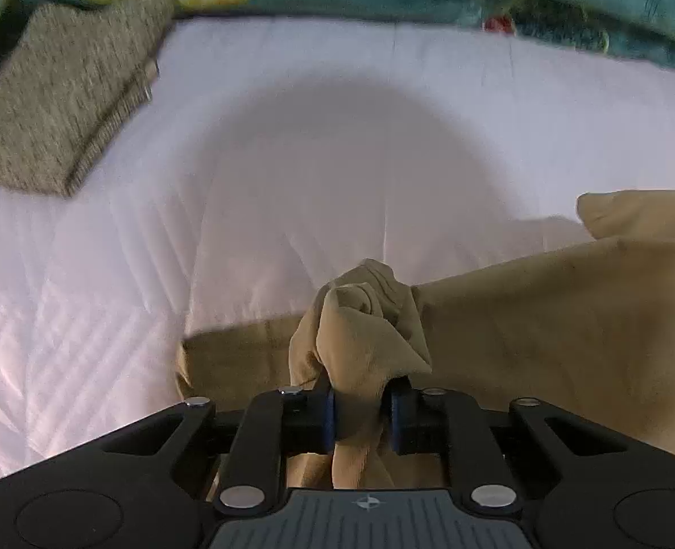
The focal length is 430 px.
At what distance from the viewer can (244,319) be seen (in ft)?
0.88

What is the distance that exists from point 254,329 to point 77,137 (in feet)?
0.70

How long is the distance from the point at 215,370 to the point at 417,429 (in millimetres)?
171

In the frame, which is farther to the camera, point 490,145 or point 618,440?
point 490,145

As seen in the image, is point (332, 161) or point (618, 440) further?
point (332, 161)

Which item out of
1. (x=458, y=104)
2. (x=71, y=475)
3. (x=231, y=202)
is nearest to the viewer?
(x=71, y=475)

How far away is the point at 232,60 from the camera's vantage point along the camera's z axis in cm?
35.4

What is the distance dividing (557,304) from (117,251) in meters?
0.28

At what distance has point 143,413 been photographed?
24.4 centimetres

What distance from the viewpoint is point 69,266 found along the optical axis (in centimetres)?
27.8

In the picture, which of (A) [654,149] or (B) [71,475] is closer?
(B) [71,475]

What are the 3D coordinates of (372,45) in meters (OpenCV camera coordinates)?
(0.030, -0.218, 0.368)

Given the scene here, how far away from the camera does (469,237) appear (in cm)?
29.1

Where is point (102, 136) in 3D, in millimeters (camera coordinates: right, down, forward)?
(-200, -115, 310)

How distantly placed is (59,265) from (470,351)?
29.0cm

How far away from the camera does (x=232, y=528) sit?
5.4cm

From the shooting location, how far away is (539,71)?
0.37 m

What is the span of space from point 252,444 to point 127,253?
25.1 centimetres

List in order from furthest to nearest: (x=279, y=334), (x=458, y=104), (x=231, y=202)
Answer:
(x=458, y=104) > (x=231, y=202) > (x=279, y=334)

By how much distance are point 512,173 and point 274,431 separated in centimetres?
30.3

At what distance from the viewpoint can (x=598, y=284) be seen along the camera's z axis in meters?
0.17

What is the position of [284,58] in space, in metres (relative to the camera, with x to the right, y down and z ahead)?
(-0.052, -0.196, 0.355)

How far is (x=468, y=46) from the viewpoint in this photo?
14.88 inches
